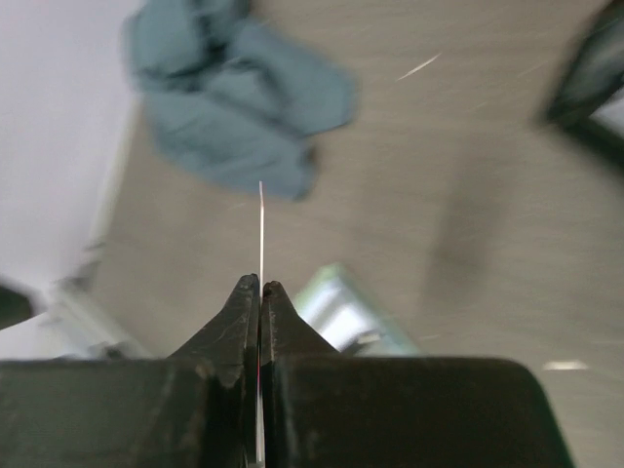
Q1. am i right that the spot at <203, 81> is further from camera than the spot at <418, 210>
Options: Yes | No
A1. Yes

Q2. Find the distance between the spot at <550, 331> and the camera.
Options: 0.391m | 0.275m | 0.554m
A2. 0.275m

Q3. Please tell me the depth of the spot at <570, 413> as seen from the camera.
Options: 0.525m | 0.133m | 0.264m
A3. 0.264m

